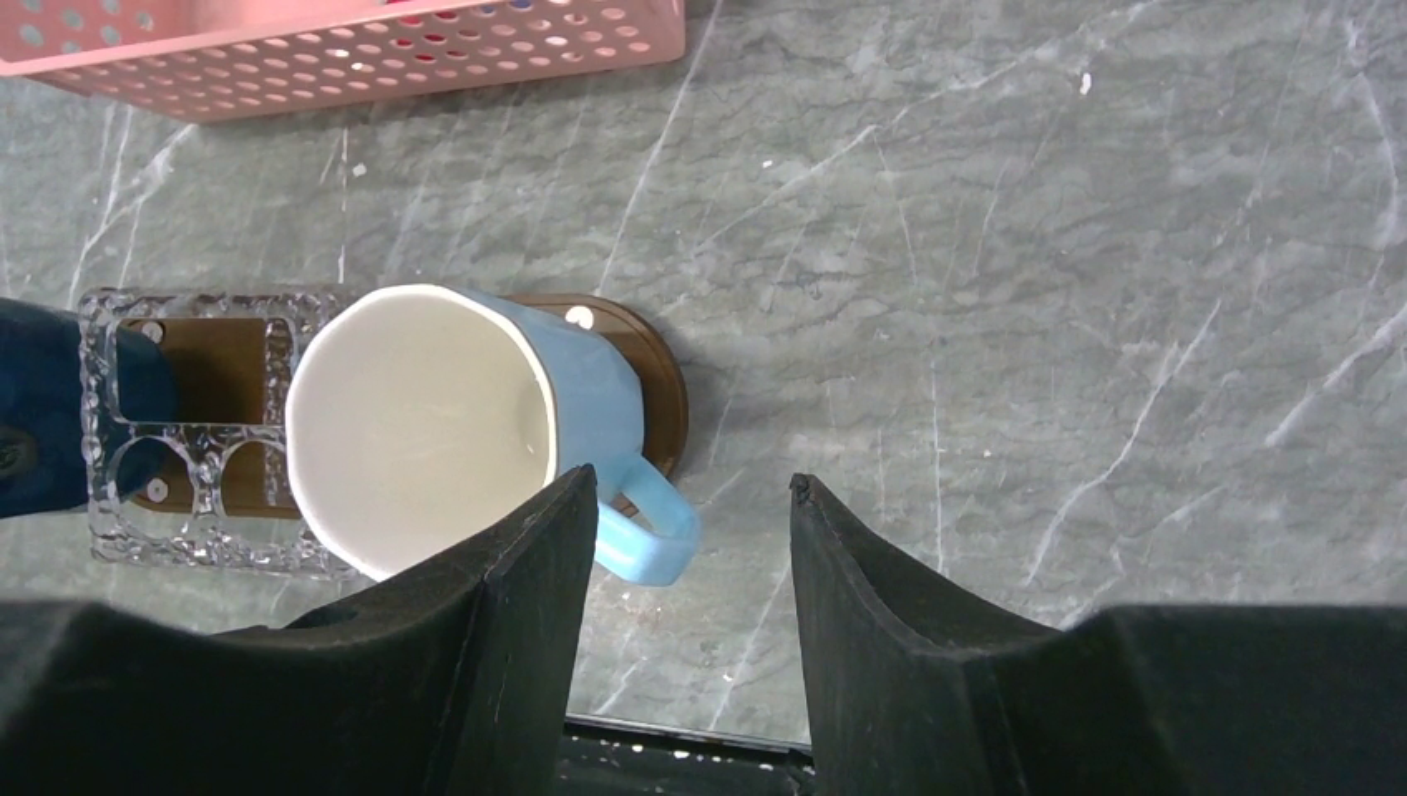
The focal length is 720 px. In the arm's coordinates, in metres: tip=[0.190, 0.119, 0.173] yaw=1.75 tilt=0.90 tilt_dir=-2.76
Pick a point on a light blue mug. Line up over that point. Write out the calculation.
Light blue mug: pixel (462, 397)
Where the gripper would land: (798, 439)
Offset right in the picture ≈ -0.108 m
Offset up in the picture ≈ 0.017 m
Picture right, in the arm's axes = (cos(yaw), sin(yaw)) = (cos(1.75), sin(1.75)) = (-0.178, 0.984)
Picture up, in the arm's axes = (-sin(yaw), cos(yaw)) = (-0.984, -0.178)
Move = offset right × picture right + offset up × picture up = -0.108 × (-0.178, 0.984) + 0.017 × (-0.984, -0.178) = (0.002, -0.109) m
Target = tip + move = (0.190, 0.119) + (0.002, -0.109) = (0.192, 0.010) m
Length of the move = √(0.002² + (-0.109)²) = 0.109 m
Lined up already (within 0.02 m)? 0.109 ≥ 0.02, so no
